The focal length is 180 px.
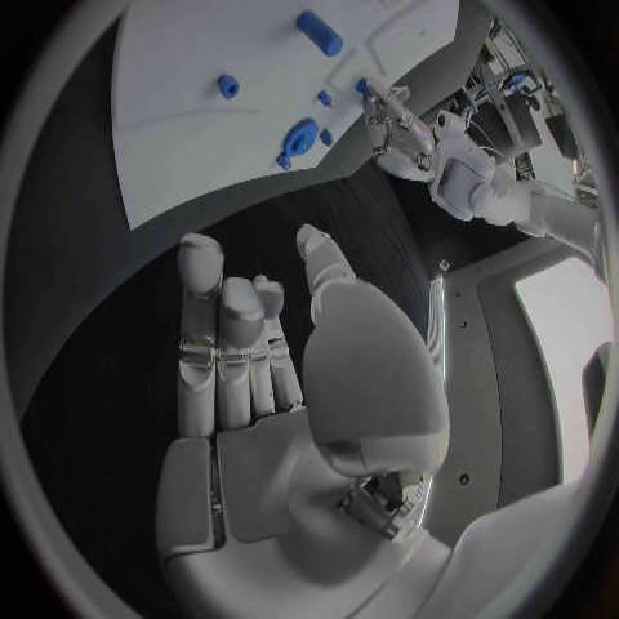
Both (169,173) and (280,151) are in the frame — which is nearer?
(169,173)

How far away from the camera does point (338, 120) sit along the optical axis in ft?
0.782

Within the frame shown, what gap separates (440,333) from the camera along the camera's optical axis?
5.331ft

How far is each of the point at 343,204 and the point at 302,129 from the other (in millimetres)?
1092

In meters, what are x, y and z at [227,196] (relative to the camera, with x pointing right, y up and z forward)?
(-0.125, 0.148, 0.246)

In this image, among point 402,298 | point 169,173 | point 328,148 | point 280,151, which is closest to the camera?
point 169,173

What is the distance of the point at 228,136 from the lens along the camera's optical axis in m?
0.139

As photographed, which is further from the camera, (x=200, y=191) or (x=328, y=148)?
(x=328, y=148)

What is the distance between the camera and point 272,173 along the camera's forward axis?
10.69 inches

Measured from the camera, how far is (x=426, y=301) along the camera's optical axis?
1973 mm

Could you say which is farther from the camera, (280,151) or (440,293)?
(440,293)

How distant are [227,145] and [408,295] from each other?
1.794m

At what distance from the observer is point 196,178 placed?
0.512ft

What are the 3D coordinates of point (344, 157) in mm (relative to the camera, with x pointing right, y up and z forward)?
(124, 370, 447)

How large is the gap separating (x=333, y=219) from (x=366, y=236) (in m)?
0.380

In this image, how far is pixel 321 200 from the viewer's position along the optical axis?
39.75 inches

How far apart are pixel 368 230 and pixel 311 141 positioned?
123.5cm

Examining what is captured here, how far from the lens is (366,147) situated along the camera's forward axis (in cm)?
46.6

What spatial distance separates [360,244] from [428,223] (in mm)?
1883

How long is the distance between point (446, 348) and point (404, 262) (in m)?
0.885

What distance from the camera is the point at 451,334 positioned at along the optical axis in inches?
59.03

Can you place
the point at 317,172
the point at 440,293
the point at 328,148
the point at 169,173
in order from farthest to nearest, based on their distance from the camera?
the point at 440,293 → the point at 317,172 → the point at 328,148 → the point at 169,173

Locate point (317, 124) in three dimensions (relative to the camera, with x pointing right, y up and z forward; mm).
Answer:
(22, 239, 220)
